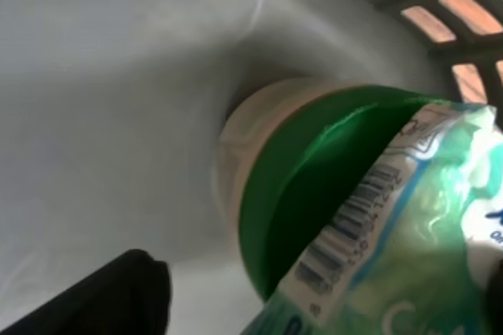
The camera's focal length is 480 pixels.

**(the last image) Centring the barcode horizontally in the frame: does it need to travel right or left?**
left

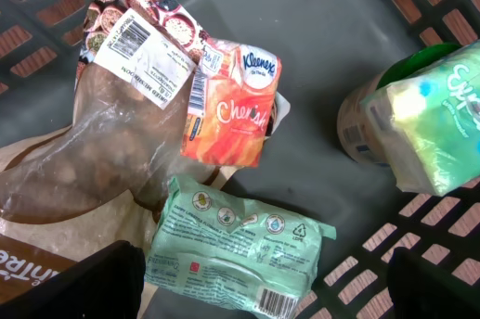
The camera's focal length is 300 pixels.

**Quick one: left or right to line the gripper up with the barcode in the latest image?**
left

